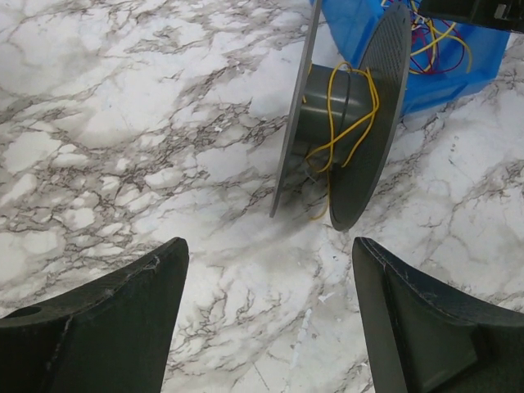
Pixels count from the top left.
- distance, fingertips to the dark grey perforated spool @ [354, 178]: 6.3 inches
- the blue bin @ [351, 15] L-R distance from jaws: right: 3.2 inches
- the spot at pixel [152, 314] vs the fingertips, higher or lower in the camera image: lower
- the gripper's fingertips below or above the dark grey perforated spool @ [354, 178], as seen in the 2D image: below
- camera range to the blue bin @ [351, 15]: 15.8 inches
